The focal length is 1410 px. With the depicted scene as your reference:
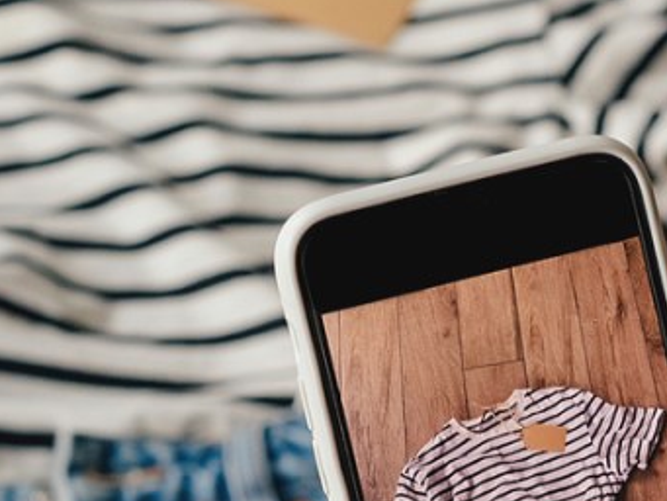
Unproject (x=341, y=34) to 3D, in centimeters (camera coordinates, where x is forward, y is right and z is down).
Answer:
(70, 0, -11)

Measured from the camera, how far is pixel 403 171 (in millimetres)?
665

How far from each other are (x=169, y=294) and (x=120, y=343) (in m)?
0.03

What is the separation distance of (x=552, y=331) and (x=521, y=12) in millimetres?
334

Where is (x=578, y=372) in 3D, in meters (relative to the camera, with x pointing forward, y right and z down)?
(0.39, 0.07, 0.03)

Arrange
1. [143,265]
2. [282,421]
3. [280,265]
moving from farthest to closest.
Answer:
[143,265]
[282,421]
[280,265]

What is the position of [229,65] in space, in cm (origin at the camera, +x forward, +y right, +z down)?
(70, -5, -9)

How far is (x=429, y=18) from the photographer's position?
71 cm

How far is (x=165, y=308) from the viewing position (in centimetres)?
63

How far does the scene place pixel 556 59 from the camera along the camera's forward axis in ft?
2.23

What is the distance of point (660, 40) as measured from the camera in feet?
2.21

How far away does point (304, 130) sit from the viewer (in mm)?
676

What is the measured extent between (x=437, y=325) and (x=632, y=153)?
7 centimetres

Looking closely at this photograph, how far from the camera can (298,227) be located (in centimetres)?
38

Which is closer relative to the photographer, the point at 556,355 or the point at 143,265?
the point at 556,355

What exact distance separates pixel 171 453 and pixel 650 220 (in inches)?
9.0

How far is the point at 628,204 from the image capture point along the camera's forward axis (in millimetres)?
398

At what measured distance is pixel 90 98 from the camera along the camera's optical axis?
2.25 ft

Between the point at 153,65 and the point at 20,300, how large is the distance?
0.51 feet

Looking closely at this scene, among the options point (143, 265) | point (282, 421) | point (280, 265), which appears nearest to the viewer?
point (280, 265)

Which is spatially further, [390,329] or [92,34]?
[92,34]

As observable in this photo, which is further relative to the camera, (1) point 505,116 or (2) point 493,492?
(1) point 505,116

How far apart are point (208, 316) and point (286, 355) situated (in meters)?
0.04
